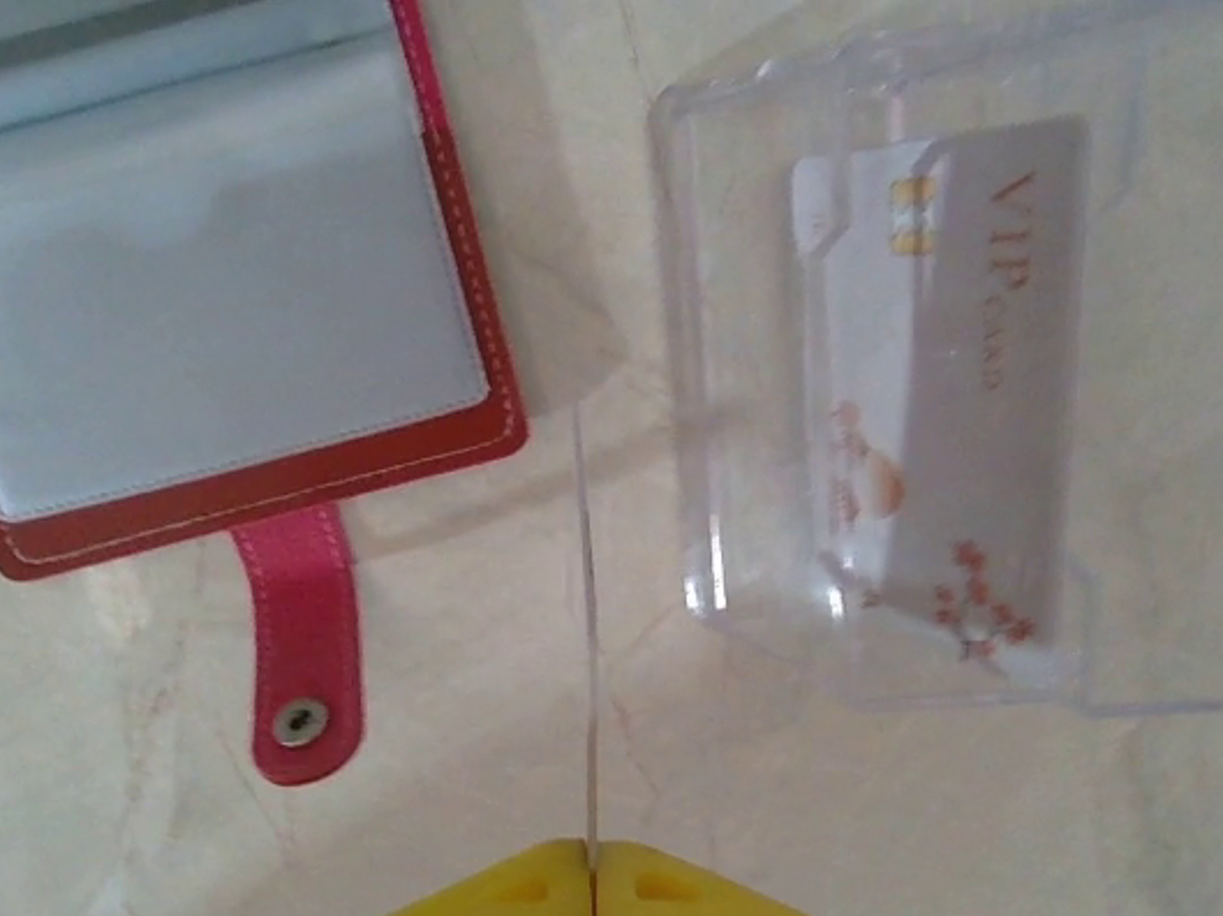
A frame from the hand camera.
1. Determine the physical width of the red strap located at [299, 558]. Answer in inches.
0.7 inches
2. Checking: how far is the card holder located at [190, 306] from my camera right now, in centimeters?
15.8 centimeters
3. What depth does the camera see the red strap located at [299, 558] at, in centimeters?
18.1 centimeters
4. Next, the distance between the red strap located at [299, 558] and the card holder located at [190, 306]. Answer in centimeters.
5.1 centimeters
